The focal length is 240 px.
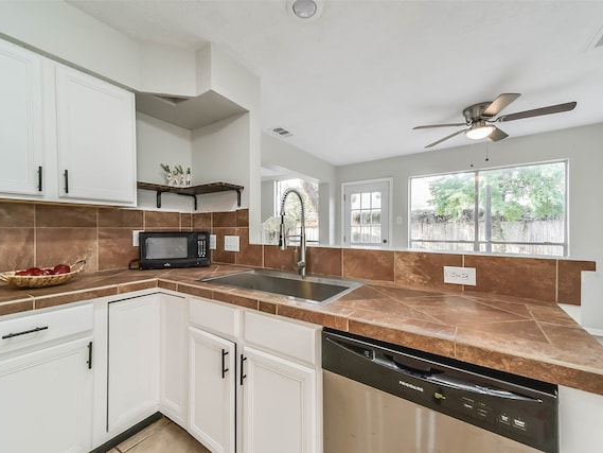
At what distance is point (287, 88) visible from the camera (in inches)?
84.9

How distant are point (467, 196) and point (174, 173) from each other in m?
4.12

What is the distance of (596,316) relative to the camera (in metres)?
2.94

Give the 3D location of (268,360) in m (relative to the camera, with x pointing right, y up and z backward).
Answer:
(-0.14, -0.55, -0.98)

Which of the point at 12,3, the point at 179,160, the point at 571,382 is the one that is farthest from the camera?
the point at 179,160

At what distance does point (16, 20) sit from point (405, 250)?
2.25m

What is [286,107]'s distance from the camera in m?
2.51

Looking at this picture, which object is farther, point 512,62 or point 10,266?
point 512,62

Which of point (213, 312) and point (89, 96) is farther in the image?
point (89, 96)

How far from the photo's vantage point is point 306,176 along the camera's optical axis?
13.6 feet

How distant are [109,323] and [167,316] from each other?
0.27 metres

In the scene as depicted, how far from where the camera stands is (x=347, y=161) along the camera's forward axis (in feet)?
15.2

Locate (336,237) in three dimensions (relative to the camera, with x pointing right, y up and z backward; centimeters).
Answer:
(69, -21, -484)

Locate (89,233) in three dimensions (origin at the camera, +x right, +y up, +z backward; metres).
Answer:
(-1.45, -0.05, -1.62)

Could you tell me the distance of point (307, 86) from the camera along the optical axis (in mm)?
2125

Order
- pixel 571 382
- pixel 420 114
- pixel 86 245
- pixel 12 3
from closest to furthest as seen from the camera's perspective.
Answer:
pixel 571 382, pixel 12 3, pixel 86 245, pixel 420 114

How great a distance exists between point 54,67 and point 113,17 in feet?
1.49

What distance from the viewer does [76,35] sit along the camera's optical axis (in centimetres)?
134

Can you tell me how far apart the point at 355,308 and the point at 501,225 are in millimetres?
3851

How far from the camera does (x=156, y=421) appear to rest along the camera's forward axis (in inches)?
57.0

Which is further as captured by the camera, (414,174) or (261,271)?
(414,174)

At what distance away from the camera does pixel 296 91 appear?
2.21 meters

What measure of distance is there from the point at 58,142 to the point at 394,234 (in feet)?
14.2
